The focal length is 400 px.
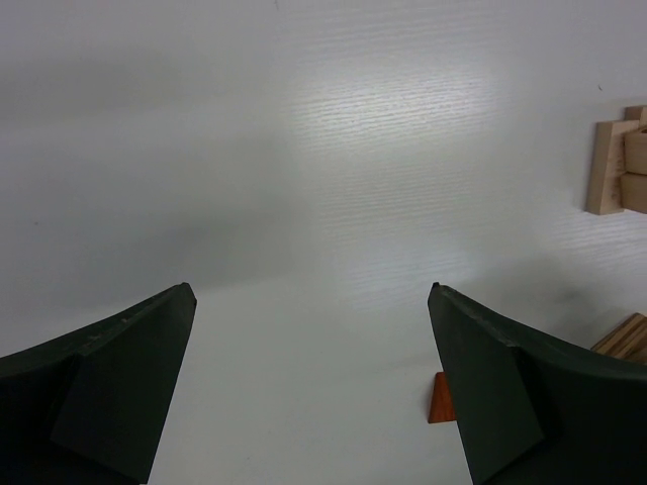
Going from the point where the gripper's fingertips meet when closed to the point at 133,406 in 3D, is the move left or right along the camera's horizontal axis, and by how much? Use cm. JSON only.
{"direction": "left", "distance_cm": 4.4}

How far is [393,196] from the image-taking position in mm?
299

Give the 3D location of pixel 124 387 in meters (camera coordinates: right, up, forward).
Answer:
(-0.050, -0.036, 0.097)

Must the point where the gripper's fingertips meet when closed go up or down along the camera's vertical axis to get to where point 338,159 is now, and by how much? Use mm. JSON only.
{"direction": "up", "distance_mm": 78}

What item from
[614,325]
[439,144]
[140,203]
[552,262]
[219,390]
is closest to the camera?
[140,203]

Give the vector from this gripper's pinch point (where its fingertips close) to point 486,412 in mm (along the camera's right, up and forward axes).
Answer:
(45, -23, -54)

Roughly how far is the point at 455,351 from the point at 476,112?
0.228 meters

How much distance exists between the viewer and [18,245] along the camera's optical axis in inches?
10.19

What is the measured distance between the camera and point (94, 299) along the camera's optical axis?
0.280 m

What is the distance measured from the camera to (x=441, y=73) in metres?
0.277

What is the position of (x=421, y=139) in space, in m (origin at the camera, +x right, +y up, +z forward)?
(0.069, 0.076, 0.290)

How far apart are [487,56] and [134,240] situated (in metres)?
0.281

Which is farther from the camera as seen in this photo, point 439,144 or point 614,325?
point 614,325

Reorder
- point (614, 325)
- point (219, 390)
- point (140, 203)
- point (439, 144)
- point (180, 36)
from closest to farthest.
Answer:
point (180, 36), point (140, 203), point (439, 144), point (219, 390), point (614, 325)

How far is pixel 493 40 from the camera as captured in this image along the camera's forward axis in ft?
0.910

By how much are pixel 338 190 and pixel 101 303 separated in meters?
0.189

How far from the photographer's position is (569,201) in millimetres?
332

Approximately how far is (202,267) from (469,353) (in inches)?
8.79

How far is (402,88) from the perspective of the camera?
0.275 m

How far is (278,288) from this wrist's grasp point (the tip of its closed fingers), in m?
0.159

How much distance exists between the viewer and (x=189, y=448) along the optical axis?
33.6 cm

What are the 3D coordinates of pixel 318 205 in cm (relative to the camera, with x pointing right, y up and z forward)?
(-0.6, 2.7, 29.0)

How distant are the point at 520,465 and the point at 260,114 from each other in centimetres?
24.0

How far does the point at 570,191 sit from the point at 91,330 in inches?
14.02

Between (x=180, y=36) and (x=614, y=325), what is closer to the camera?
(x=180, y=36)

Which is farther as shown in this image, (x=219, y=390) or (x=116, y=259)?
(x=219, y=390)

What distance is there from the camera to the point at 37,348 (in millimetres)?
87
